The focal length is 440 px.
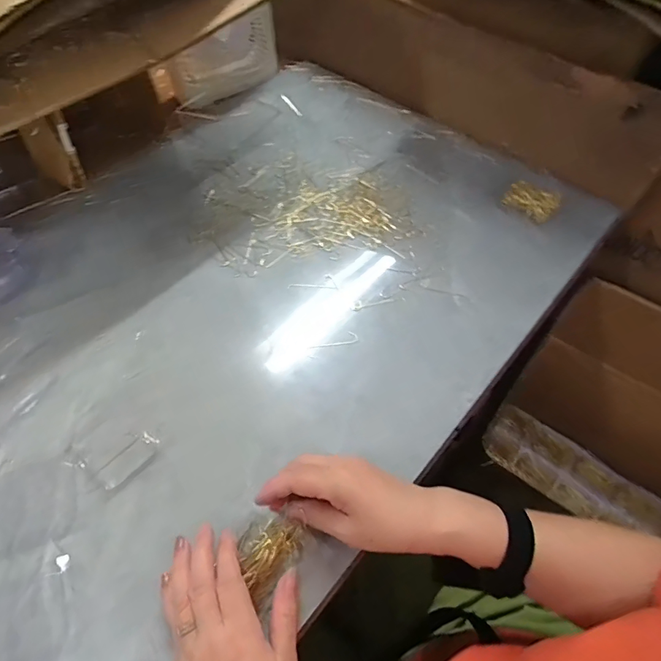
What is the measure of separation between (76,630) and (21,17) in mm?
498

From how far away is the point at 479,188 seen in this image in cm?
61.6

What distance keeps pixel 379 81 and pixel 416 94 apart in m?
0.08

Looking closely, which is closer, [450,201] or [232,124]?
[450,201]

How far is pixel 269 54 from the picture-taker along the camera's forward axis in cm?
79.3

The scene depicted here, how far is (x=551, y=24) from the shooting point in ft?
1.86

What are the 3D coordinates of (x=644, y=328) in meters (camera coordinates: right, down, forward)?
(0.448, -0.002, 0.623)

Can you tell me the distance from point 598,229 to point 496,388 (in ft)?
0.91

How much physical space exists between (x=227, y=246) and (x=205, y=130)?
262 millimetres

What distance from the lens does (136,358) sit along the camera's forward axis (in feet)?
1.55

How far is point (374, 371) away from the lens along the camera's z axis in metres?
0.47

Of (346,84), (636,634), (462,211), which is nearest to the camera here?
(636,634)

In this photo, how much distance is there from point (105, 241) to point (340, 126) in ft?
1.37

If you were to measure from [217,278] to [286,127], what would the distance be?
325 mm

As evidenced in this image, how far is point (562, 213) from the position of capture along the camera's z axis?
0.58m

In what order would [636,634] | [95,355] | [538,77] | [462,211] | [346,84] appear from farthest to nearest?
[346,84] → [538,77] → [462,211] → [95,355] → [636,634]

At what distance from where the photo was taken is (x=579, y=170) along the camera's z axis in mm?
670

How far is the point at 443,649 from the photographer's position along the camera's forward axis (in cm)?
42.0

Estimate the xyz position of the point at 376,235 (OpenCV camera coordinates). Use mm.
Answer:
(61, -125, 571)

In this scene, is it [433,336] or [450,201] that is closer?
[433,336]

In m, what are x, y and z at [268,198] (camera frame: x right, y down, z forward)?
(-0.087, -0.187, 0.617)

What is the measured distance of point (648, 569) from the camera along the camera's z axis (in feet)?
1.07

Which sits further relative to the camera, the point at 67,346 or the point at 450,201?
the point at 450,201
